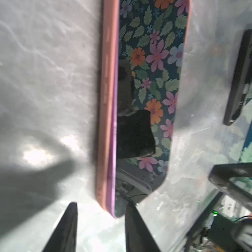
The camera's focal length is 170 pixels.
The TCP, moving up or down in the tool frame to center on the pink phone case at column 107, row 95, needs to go 5.6 cm up.
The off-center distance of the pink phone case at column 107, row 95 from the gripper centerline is 0.4 cm right.
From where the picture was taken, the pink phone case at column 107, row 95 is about 9.3 cm away.
